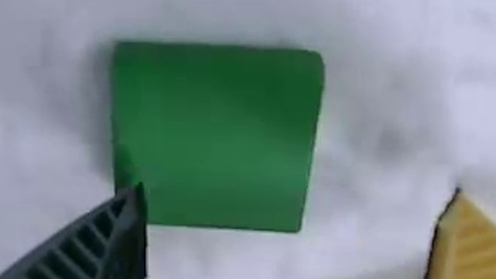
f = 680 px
width of the green square at (216, 132)?
1.4 in
